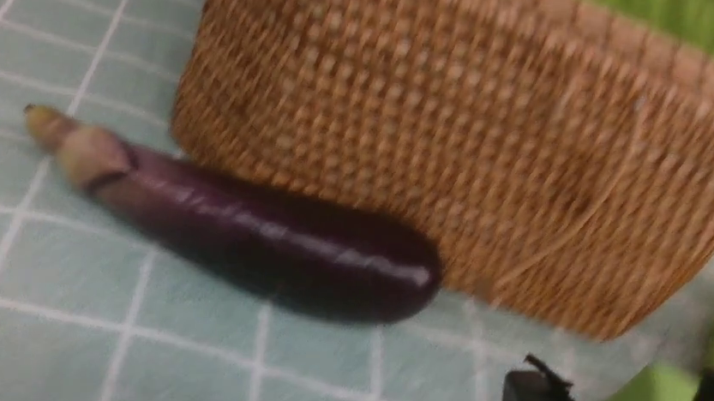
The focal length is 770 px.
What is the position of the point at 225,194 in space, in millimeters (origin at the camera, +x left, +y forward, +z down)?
(50, 292, -2)

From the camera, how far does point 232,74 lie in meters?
0.30

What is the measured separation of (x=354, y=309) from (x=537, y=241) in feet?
0.26

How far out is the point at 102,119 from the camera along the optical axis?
36.4 centimetres

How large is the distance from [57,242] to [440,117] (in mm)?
152

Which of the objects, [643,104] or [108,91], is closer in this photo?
[643,104]

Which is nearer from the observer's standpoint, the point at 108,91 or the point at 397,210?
the point at 397,210

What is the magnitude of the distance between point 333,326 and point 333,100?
10.5 centimetres

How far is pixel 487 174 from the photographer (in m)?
0.29

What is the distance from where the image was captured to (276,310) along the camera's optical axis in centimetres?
32.3

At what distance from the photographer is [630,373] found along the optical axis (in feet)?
1.31

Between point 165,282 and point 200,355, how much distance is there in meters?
0.04

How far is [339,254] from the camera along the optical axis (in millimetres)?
293

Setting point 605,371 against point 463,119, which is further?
point 605,371

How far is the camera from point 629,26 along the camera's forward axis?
0.28 meters

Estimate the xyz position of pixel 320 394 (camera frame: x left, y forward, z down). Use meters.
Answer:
(0.014, 0.301, 0.076)

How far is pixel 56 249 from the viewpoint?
0.29m

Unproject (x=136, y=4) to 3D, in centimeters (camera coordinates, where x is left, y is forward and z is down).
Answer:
(13.3, 46.8, -11.8)

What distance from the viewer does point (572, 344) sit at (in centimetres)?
39.4

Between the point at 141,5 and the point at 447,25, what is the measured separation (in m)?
0.26
